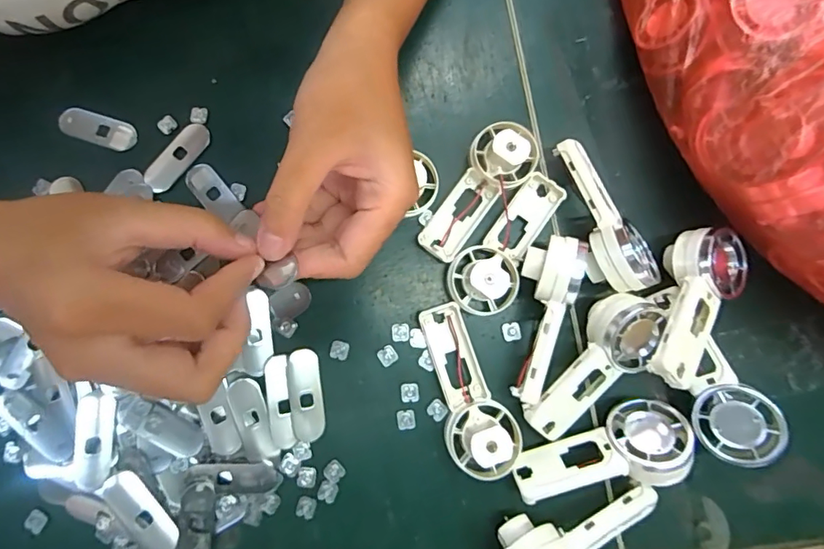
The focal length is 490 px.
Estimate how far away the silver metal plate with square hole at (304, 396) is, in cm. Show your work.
Opposite edges: (300, 349), (312, 443)
Actual span ≈ 5.5 cm
Apparent span = √((312 − 300)² + (443 − 349)²) = 95 px
Depth = focal length × actual span / apparent span = 490 × 5.5 / 95 = 28.4 cm
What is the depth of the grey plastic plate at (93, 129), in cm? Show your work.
Opposite edges: (58, 117), (137, 142)
Actual span ≈ 5.2 cm
Apparent span = √((137 − 58)² + (142 − 117)²) = 83 px
Depth = focal length × actual span / apparent span = 490 × 5.2 / 83 = 30.7 cm
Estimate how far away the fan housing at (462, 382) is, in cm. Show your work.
Opposite edges: (420, 312), (502, 477)
Actual span ≈ 10.3 cm
Apparent span = √((502 − 420)² + (477 − 312)²) = 184 px
Depth = focal length × actual span / apparent span = 490 × 10.3 / 184 = 27.4 cm
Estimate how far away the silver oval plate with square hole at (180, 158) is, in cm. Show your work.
Opposite edges: (205, 126), (150, 187)
Actual span ≈ 5.2 cm
Apparent span = √((205 − 150)² + (187 − 126)²) = 82 px
Depth = focal length × actual span / apparent span = 490 × 5.2 / 82 = 31.1 cm
